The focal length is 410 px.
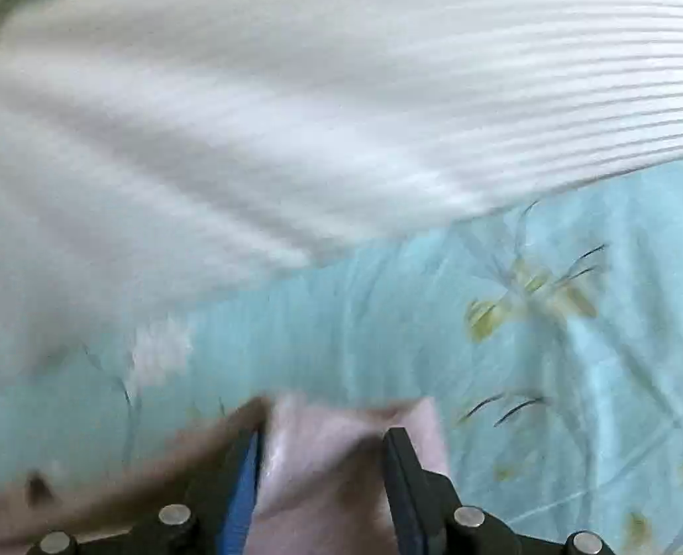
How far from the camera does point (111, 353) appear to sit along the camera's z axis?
1.046 ft

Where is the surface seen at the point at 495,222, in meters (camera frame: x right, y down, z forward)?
(0.107, -0.040, 0.267)

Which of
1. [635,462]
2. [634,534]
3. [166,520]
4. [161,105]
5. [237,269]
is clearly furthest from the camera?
[237,269]

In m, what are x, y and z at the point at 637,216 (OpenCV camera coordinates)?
(0.202, -0.049, 0.223)

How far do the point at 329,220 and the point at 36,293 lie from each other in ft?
0.905

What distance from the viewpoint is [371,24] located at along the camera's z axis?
0.774 ft

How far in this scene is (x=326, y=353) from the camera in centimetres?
24.9

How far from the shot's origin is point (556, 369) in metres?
0.181

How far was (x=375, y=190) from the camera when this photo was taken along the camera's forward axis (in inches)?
10.91

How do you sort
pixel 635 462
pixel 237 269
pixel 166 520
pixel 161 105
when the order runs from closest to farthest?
pixel 166 520
pixel 635 462
pixel 161 105
pixel 237 269

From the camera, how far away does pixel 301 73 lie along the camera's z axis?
24.7 centimetres

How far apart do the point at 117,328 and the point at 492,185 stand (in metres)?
0.335

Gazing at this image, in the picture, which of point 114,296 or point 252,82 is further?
point 114,296

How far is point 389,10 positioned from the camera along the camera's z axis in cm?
23.2

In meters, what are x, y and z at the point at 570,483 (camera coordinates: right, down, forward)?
(0.103, 0.086, 0.141)

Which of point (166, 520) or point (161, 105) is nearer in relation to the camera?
point (166, 520)

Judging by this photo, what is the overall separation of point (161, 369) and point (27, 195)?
18.3 cm

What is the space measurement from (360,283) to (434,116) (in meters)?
0.127

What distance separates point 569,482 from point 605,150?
25.2cm

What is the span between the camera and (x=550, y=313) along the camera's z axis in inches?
8.03

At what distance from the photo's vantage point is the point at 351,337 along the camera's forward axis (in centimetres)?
25.0

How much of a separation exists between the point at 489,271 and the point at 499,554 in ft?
0.653

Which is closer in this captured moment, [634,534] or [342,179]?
[634,534]
